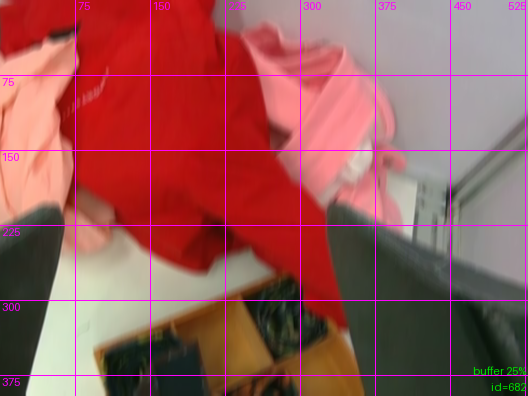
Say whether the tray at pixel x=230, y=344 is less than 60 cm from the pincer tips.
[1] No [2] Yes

2

